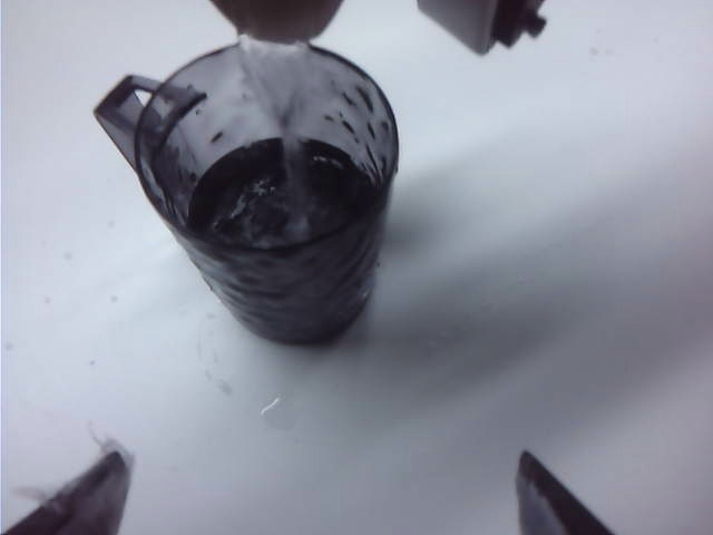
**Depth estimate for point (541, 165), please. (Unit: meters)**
about 0.267 meters

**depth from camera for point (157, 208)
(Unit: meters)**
about 0.139 meters

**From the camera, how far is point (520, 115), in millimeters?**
about 280 millimeters

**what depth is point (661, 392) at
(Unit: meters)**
about 0.221 meters

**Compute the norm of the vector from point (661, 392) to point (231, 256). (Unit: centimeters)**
about 19.4 centimeters

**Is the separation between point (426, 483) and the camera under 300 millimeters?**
yes

